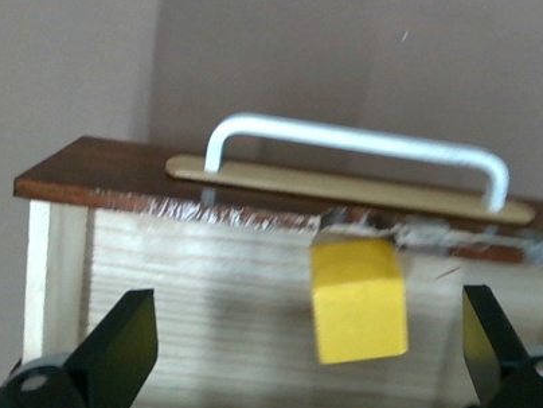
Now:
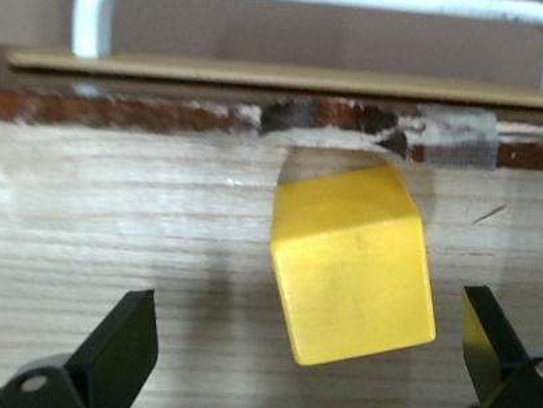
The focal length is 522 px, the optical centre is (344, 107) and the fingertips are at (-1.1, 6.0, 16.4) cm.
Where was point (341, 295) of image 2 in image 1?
[351, 322]
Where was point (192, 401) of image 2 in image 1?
[240, 386]
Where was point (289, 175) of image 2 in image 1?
[320, 240]
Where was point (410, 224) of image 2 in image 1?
[396, 282]
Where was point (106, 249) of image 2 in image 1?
[195, 279]
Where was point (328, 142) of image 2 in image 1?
[350, 229]
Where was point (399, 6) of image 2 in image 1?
[399, 152]
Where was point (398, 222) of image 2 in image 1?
[388, 281]
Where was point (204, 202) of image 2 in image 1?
[262, 253]
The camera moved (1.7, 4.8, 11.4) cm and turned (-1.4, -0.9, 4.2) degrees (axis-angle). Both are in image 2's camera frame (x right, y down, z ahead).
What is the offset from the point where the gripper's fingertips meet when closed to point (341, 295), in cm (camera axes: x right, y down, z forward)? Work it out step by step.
In image 1: (351, 322)
Lens distortion: small
With the camera's turn undone = (351, 322) rotated by (1.4, 0.9, -4.2) degrees = (374, 306)
Disparity in x = 374 − 341 = 33 px
Pixels from centre = 374 − 344 = 30 px
Depth = (focal length × move right − pixels from centre × move ahead) ÷ disparity = (522 × 1.7 − 30 × 11.4) ÷ 33 = (887.4 − 342) ÷ 33 = 545.4 ÷ 33 = 16.5 cm
Right of the camera = (x − centre x) × depth ÷ focal length = (341 − 344) × 16.5 ÷ 522 = -0.1 cm
Down from the camera = (y − centre y) × depth ÷ focal length = (295 − 107) × 16.5 ÷ 522 = 5.9 cm
Offset = (right, down, depth) − fingertips = (-0.1, 5.9, 16.5) − (-1.1, 6.0, 16.4) = (1.0, -0.1, 0.1) cm
Would closing now pinch that exact spot? yes
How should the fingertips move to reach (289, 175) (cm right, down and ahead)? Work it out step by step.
In image 1: (320, 240)
Lens distortion: small
With the camera's turn undone = (320, 240) rotated by (1.4, 0.9, -4.2) degrees = (338, 228)
Disparity in y = 228 − 175 = 53 px
Pixels from centre = 228 − 107 = 121 px
Depth = (focal length × move down − pixels from centre × move ahead) ÷ disparity = (522 × 4.8 − 121 × 11.4) ÷ 53 = (2505.6 − 1379.4) ÷ 53 = 1126.2 ÷ 53 = 21.2 cm
Right of the camera = (x − centre x) × depth ÷ focal length = (289 − 344) × 21.2 ÷ 522 = -2.2 cm
Down from the camera = (y − centre y) × depth ÷ focal length = (175 − 107) × 21.2 ÷ 522 = 2.8 cm
Offset = (right, down, depth) − fingertips = (-2.2, 2.8, 21.2) − (-1.1, 6.0, 16.4) = (-1.1, -3.2, 4.8) cm
Would closing now pinch that exact spot? no
